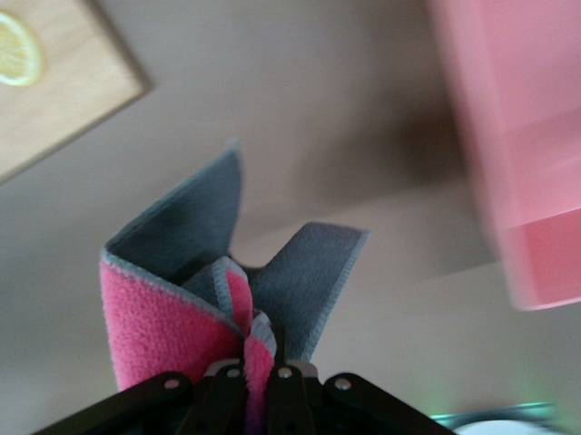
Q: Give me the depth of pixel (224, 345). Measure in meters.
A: around 0.142 m
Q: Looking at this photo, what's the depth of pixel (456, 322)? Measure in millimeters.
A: around 448 mm
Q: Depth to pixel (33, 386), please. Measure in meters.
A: around 0.627 m
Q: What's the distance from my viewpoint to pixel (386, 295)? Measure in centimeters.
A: around 43.6 cm
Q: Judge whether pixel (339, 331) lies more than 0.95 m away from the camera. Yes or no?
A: no
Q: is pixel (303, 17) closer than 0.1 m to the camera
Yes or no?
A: no
